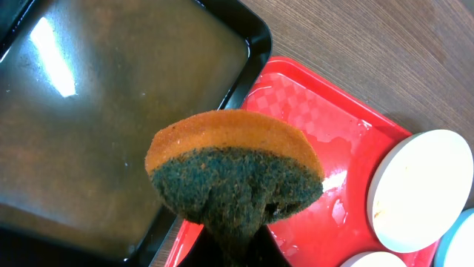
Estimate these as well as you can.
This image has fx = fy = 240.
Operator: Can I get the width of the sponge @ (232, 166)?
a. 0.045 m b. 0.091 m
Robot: a
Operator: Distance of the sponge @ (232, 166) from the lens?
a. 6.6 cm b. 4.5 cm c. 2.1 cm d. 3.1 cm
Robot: a
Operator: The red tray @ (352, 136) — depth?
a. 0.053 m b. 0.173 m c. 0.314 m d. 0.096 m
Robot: c
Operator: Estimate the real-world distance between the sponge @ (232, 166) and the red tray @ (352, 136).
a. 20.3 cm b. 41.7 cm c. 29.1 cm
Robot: c
